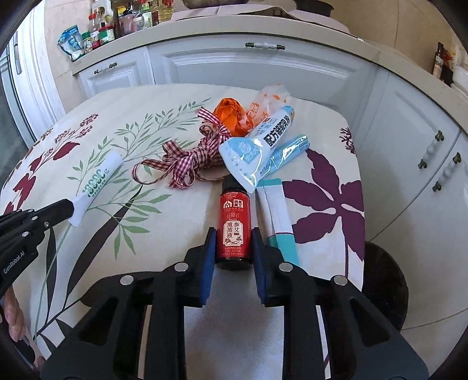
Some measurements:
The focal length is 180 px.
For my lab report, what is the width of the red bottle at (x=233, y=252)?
around 21 millimeters
